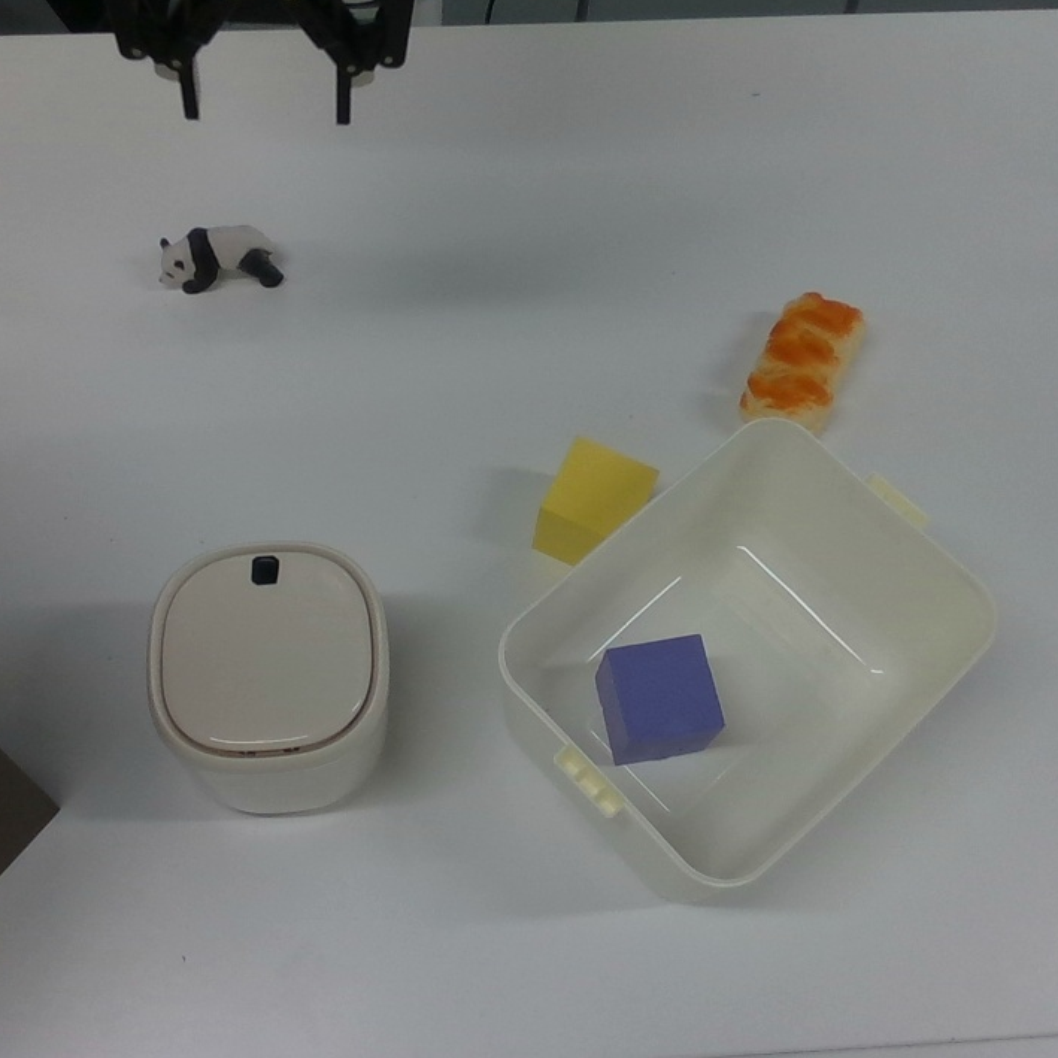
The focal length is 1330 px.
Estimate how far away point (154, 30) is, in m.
0.638
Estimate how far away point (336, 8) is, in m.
0.636
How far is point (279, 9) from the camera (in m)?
0.605
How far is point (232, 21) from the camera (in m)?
0.623
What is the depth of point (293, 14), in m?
0.608
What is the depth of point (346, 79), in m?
0.666
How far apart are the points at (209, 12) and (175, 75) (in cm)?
5.8
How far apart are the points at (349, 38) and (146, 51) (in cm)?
9.8
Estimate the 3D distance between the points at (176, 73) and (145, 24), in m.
0.028
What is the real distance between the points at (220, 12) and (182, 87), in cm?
6.2
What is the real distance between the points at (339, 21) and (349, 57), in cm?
1.7
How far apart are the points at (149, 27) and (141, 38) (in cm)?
1.4
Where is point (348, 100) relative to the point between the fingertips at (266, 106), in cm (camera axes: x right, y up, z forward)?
4.4, -0.1, -1.2
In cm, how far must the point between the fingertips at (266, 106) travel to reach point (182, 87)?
4.8
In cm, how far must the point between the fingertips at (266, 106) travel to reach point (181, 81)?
5.1
